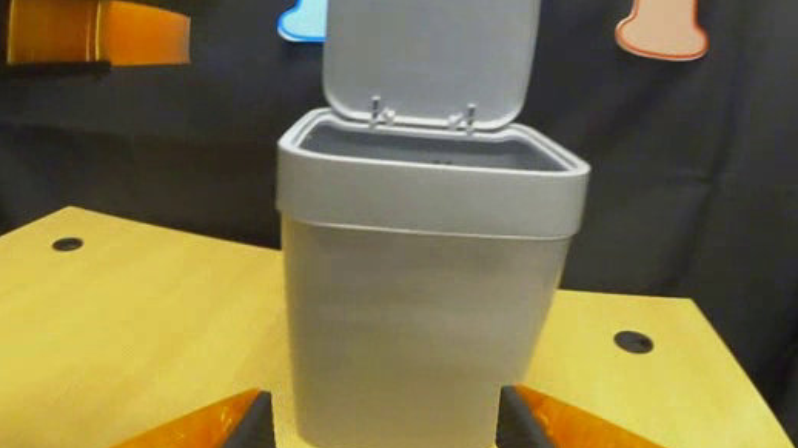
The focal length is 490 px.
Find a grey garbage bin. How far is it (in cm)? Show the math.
Position in the image: (432, 197)
Edges: (278, 193), (584, 193)
Apparent size = 584 - 278 = 306 px
True size ≈ 17.9 cm
Distance = focal length · true size / apparent size = 490 · 17.9 / 306 = 28.7 cm
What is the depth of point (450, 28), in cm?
42.3
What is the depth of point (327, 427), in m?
0.345
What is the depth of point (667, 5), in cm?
59.1
